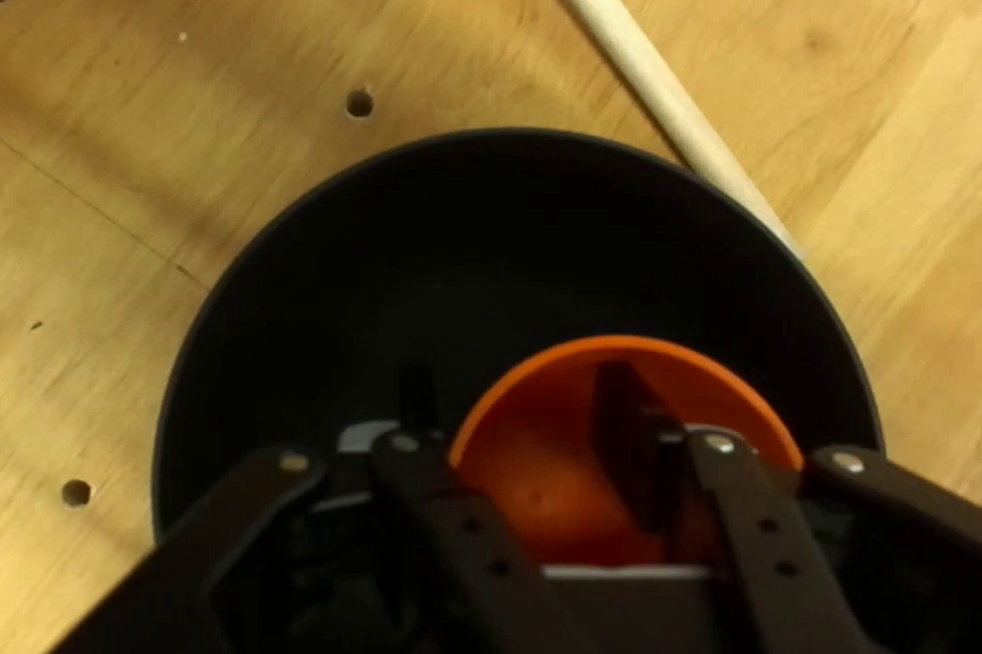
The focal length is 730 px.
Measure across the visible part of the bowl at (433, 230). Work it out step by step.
True size ≈ 14.8 cm
Edge pixels: (180, 351), (804, 271)
Size in the image = √((804 − 180)² + (351 − 271)²) = 629 px
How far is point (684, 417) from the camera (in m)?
0.17
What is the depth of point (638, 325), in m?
0.22
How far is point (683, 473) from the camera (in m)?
0.12
